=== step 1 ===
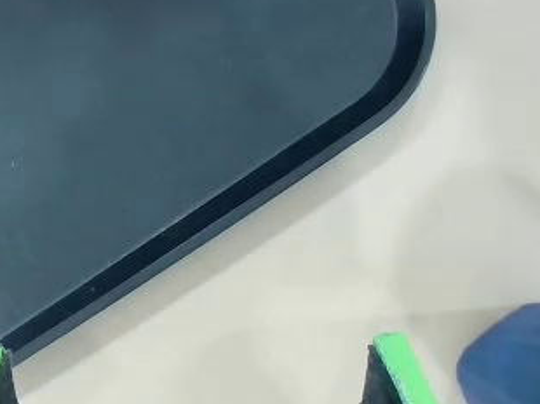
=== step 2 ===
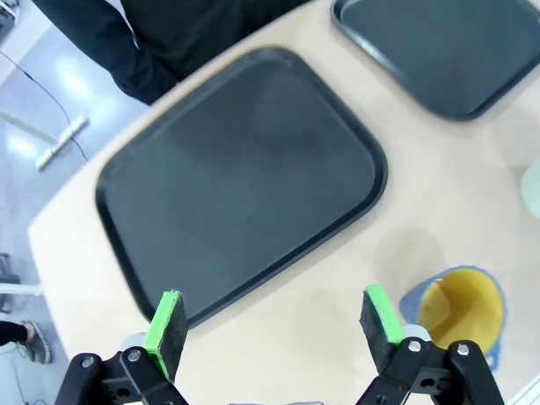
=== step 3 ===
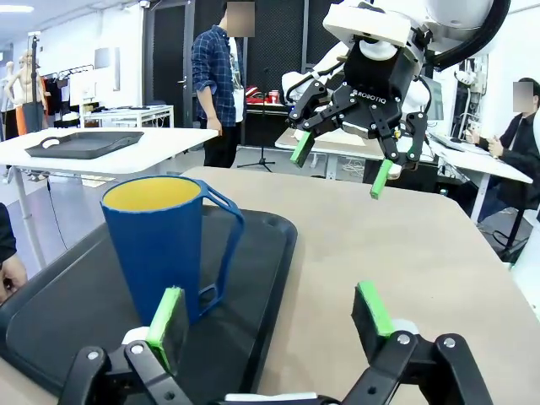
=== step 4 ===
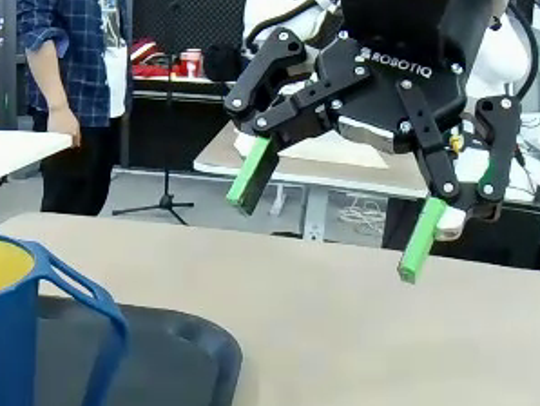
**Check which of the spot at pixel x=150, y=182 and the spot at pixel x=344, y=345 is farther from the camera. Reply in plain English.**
Probably the spot at pixel x=150, y=182.

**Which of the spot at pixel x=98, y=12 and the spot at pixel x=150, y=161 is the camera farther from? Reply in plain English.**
Probably the spot at pixel x=150, y=161.

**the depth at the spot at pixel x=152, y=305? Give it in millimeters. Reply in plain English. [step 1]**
I'd estimate 251 mm.

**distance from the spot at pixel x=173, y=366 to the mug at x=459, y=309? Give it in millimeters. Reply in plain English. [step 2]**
approx 274 mm

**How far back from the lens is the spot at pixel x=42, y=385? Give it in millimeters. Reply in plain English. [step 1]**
246 mm.

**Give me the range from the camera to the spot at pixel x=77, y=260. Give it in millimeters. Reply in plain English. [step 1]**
248 mm or so.

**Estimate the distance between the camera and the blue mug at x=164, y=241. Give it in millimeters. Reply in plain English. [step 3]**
I'd say 198 mm.

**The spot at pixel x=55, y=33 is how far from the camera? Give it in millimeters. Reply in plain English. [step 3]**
Somewhere near 4125 mm.

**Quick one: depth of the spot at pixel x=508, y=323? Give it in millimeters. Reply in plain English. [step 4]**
Somewhere near 510 mm.

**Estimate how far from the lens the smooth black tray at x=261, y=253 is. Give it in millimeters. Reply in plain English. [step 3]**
It's about 365 mm away.

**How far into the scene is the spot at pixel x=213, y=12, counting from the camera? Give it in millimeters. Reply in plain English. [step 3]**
Depth: 4091 mm.

